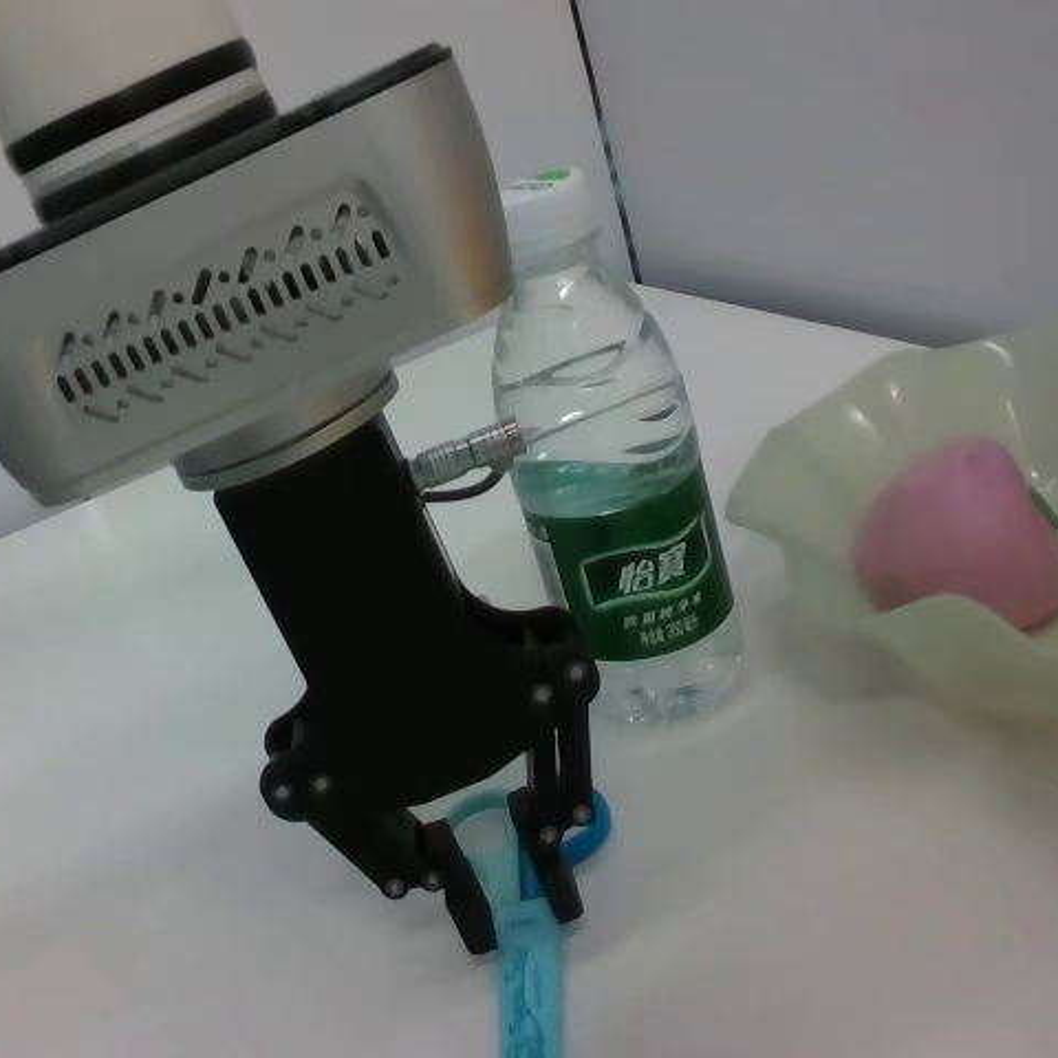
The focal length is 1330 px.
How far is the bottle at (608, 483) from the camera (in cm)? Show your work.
Real size ≈ 18.0 cm
Opposite edges: (540, 174), (662, 722)
Size in the image = √((662 - 540)² + (722 - 174)²) = 561 px
Depth = focal length · real size / size in the image = 1330 · 18.0 / 561 = 42.7 cm
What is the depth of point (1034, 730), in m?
0.388
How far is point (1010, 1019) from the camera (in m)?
0.305
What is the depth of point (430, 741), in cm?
31.9
